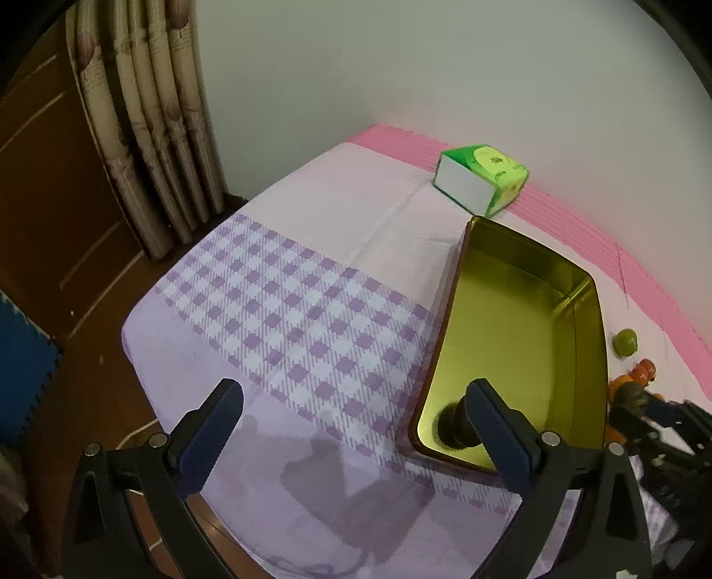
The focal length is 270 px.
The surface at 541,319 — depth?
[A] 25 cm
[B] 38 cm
A
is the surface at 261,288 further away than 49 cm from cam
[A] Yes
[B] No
B
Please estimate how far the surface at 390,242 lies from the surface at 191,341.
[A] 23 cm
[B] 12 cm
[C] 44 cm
A
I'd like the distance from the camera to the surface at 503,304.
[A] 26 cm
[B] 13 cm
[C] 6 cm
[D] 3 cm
A
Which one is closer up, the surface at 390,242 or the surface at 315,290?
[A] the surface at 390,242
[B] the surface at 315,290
B
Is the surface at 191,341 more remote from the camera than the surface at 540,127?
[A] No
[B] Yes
A
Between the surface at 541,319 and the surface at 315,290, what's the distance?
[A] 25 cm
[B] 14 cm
A
